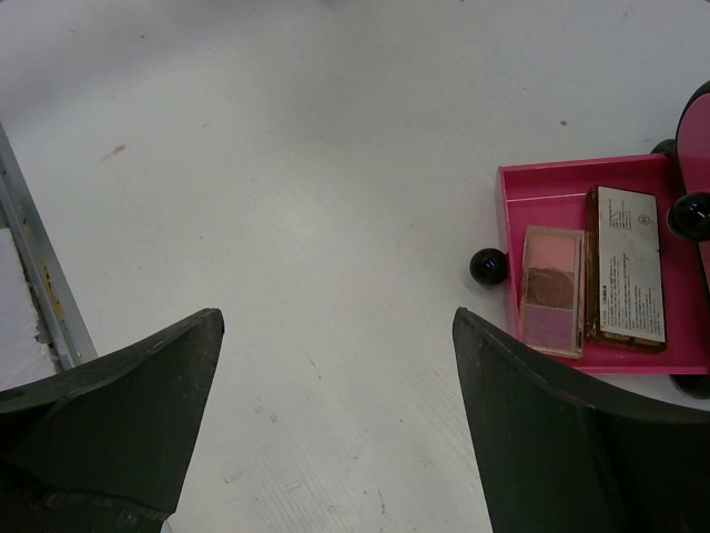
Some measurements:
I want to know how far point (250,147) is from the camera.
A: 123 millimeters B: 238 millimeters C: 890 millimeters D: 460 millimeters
D
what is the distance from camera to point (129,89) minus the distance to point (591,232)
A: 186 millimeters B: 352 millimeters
A
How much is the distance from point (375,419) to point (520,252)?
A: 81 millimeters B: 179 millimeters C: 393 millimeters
B
